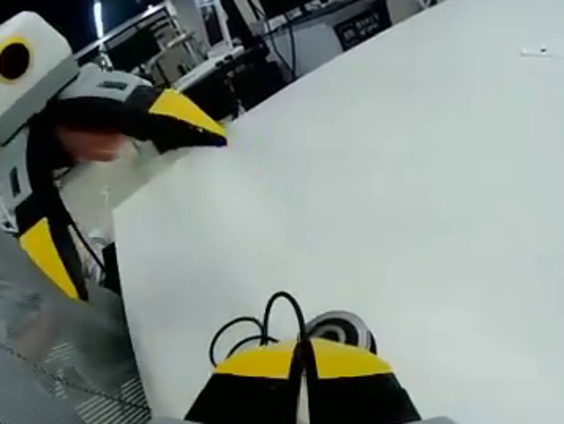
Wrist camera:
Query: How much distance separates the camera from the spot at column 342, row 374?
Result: around 8 cm
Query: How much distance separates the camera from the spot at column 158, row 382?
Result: around 21 cm
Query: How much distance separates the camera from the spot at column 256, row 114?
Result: around 61 cm
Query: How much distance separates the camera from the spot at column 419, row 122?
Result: around 33 cm
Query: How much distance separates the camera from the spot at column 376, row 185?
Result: around 28 cm
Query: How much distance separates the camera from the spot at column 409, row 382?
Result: around 14 cm
